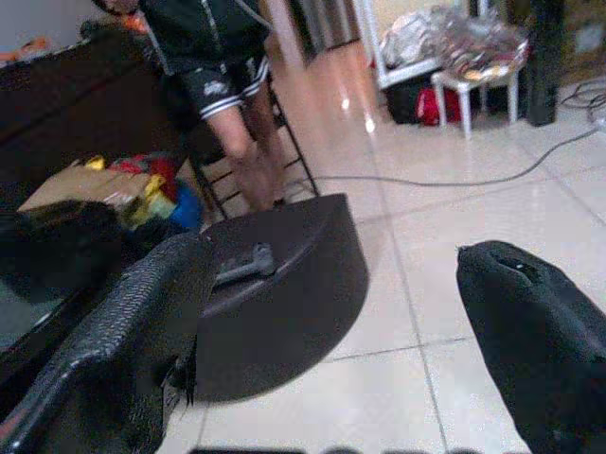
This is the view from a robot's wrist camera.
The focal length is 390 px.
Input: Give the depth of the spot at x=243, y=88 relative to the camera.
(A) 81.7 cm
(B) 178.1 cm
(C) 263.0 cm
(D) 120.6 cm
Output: D
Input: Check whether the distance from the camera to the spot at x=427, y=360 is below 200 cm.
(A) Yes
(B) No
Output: A
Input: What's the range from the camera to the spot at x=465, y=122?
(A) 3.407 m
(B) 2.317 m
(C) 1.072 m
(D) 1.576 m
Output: D
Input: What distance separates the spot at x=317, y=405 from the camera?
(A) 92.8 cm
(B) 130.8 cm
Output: A
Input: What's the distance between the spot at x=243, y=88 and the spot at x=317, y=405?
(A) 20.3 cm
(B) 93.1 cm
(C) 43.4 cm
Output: B
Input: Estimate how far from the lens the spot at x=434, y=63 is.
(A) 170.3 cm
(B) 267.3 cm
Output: A
